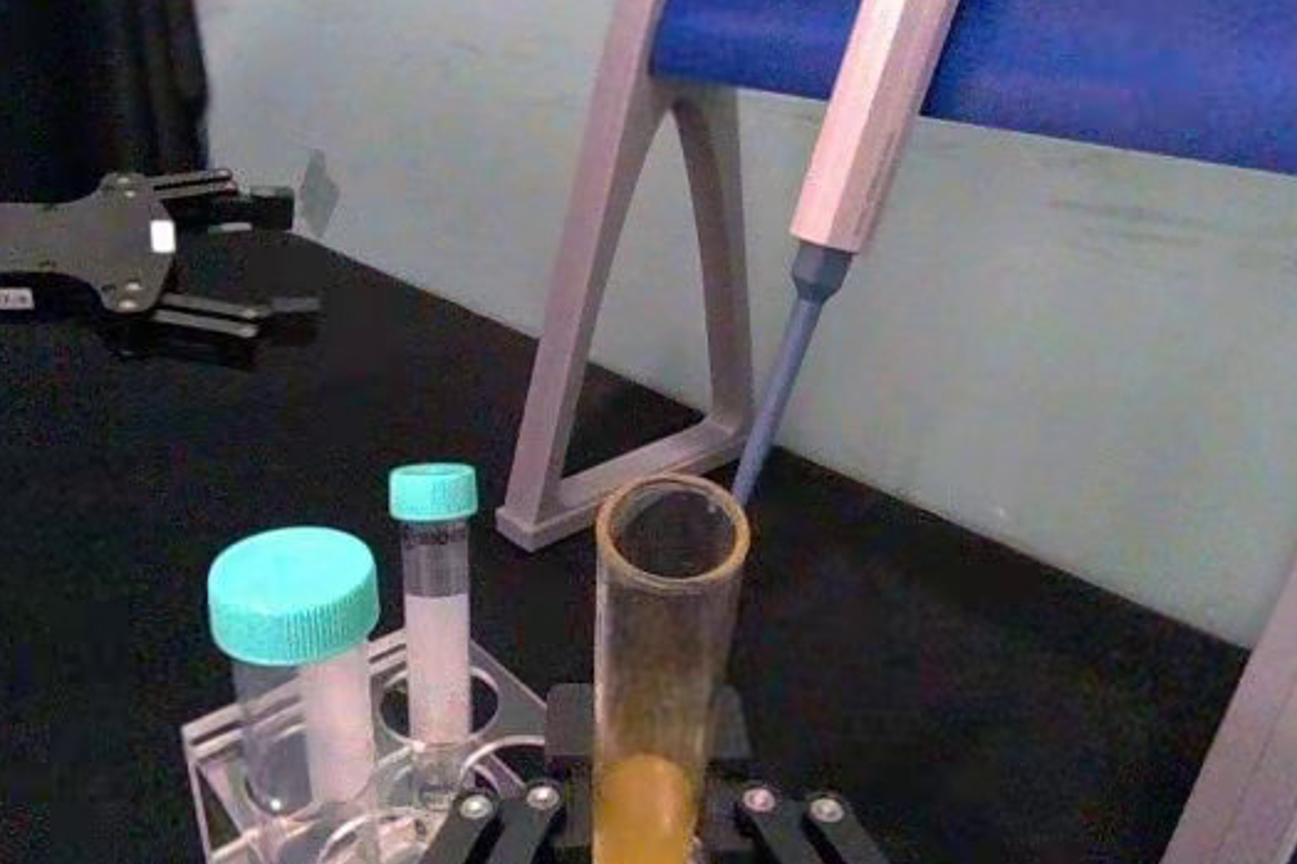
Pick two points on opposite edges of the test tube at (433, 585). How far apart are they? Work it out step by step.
True size ≈ 8.4 cm
Endpoints: (433, 464), (433, 805)
Size in pixels = 805 − 464 = 341 px
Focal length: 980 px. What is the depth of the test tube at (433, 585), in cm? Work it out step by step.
Depth = focal length × true size / size in pixels = 980 × 8.4 / 341 = 24.1 cm
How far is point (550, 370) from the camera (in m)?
0.42
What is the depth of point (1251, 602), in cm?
38.9
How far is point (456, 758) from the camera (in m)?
0.24
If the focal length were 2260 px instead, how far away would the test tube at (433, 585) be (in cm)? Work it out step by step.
Depth = focal length × true size / size in pixels = 2260 × 8.4 / 341 = 55.7 cm
